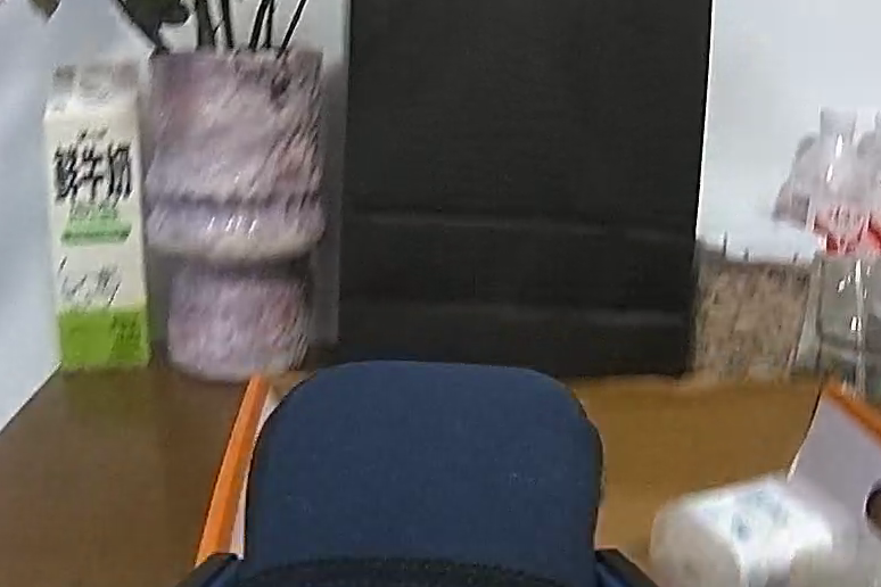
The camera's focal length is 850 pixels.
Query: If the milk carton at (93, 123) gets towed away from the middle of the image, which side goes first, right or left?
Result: Left
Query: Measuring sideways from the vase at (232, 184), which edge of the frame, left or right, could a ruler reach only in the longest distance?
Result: Right
